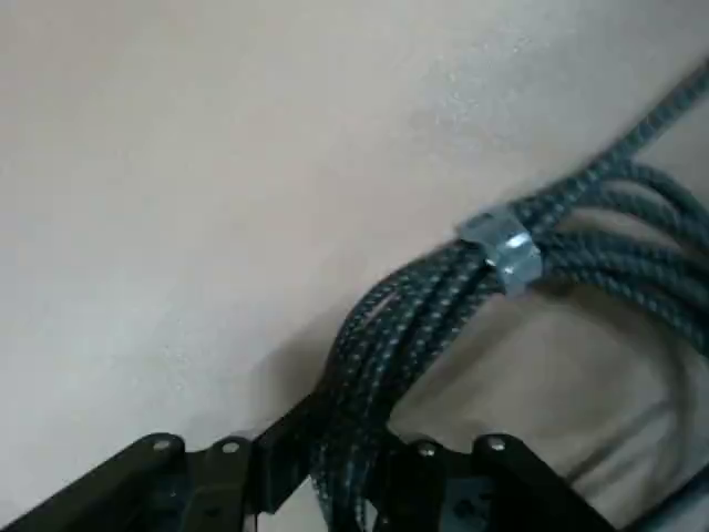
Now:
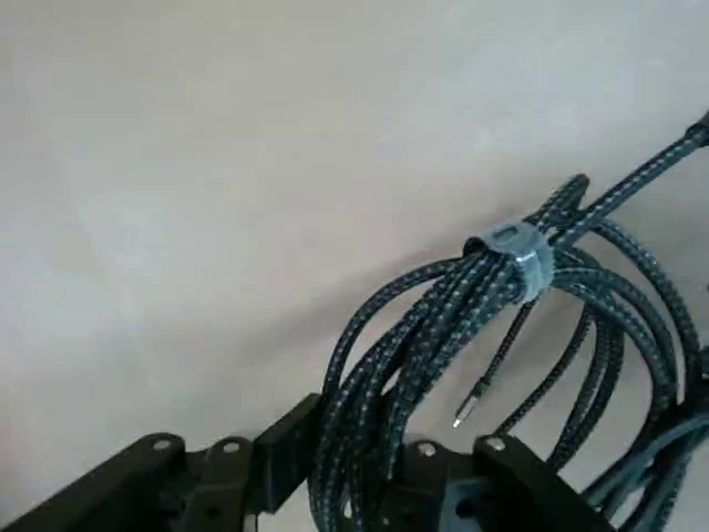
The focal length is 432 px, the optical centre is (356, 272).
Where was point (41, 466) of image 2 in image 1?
out of view
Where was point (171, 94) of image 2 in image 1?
out of view
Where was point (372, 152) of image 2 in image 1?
[263, 20]
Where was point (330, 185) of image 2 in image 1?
[213, 120]
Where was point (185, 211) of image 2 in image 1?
[0, 270]
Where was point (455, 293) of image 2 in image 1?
moved
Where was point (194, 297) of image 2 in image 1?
[76, 410]
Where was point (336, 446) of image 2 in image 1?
on the gripper
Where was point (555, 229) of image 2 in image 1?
moved
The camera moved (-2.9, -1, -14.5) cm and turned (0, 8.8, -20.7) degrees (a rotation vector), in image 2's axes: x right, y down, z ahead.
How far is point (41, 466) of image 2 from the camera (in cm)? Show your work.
Match in image 1: out of view, so can't triangulate
Depth by eye ≈ 29.4 cm
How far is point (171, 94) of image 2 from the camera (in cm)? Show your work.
Match in image 1: out of view, so can't triangulate
Depth by eye ≈ 26.6 cm
